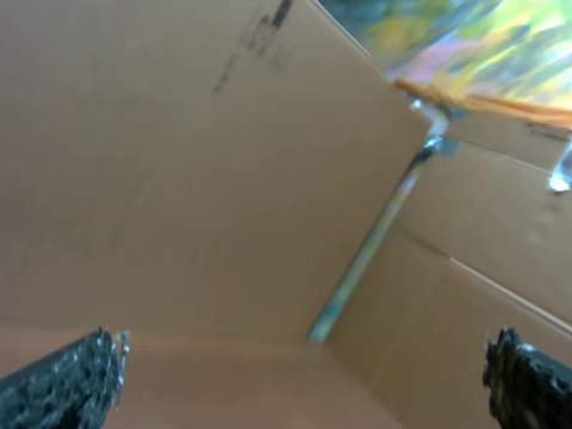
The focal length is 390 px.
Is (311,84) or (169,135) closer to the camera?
(169,135)

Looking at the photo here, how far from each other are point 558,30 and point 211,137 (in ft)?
3.474

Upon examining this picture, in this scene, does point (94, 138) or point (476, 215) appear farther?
point (476, 215)

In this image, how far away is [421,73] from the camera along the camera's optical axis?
1362mm

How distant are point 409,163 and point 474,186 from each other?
0.639 ft

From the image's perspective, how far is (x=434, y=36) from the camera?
1.379m

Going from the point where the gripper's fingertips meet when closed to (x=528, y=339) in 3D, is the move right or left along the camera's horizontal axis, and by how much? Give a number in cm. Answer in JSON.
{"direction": "right", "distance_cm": 55.8}

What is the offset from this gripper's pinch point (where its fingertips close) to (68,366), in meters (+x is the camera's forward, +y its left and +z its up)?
(-0.016, 0.048, 0.003)

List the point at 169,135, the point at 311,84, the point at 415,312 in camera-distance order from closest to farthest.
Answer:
1. the point at 169,135
2. the point at 311,84
3. the point at 415,312

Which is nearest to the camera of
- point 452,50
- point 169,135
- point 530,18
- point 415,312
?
point 169,135

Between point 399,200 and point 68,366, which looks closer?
point 68,366

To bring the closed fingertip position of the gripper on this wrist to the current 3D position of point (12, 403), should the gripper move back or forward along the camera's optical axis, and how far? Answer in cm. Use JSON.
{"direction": "back", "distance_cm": 2.9}

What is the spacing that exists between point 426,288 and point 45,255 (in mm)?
898

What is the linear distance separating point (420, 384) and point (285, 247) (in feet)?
1.671

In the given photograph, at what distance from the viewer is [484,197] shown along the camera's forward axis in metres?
1.022

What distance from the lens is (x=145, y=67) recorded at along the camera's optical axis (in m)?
0.635

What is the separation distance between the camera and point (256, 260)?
94.3cm

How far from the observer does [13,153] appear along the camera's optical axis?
0.582 meters

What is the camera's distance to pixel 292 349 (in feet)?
3.565

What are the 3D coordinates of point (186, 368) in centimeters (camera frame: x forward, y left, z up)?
(78.7, 19.9, -31.0)

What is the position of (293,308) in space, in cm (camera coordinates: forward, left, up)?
(109.9, -2.3, -26.5)

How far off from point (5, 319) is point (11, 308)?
23 millimetres

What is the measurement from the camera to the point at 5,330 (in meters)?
0.656

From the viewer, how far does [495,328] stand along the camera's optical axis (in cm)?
91.6

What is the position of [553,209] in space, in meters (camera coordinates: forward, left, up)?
(0.900, -0.651, 0.013)

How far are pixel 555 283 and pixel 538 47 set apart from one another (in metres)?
0.708

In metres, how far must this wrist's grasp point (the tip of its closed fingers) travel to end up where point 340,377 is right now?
1.068
